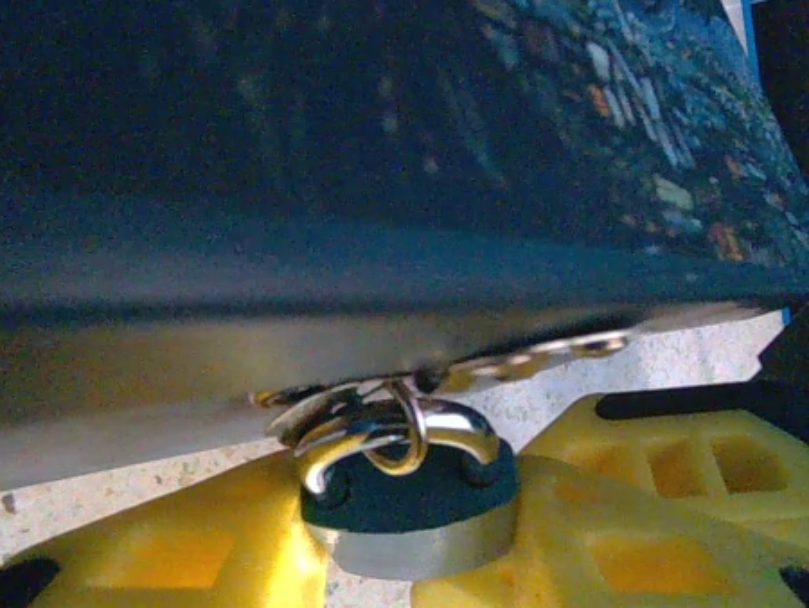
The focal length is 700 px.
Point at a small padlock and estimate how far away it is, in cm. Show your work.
Location: (432, 522)
Edge pixels: (303, 496), (517, 484)
Size in pixels = √((517 - 303)² + (496 - 484)²) = 214 px
Physical size ≈ 2.5 cm
Depth = focal length × physical size / size in pixels = 700 × 2.5 / 214 = 8.2 cm
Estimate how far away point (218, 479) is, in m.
0.08
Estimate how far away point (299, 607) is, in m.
0.07
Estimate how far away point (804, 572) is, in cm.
6.1
